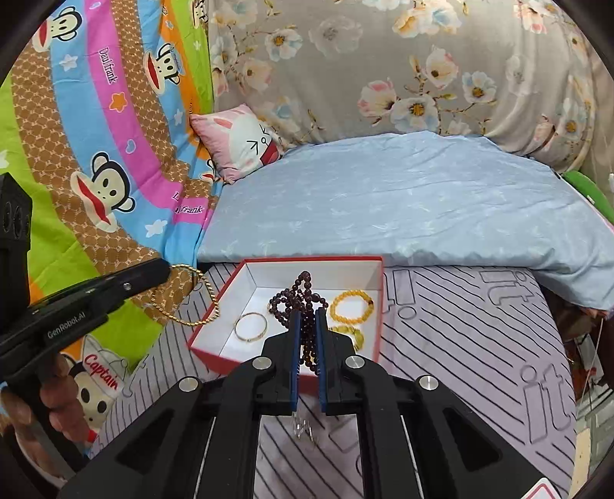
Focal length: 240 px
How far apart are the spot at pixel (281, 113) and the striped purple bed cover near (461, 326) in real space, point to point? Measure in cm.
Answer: ~111.6 centimeters.
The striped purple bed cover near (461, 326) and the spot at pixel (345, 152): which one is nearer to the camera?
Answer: The striped purple bed cover near (461, 326).
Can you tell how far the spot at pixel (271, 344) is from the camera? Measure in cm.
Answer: ~9.5 centimeters.
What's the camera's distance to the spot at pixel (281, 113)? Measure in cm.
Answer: ~98.1 centimeters.
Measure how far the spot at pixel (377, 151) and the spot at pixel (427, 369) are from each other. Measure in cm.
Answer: ~85.8 centimeters.
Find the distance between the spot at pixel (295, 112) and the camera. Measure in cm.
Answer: ~96.6 centimeters.
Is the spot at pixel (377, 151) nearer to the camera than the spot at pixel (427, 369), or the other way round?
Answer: The spot at pixel (427, 369).
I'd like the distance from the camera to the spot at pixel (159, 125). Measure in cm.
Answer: ~57.9 centimeters.
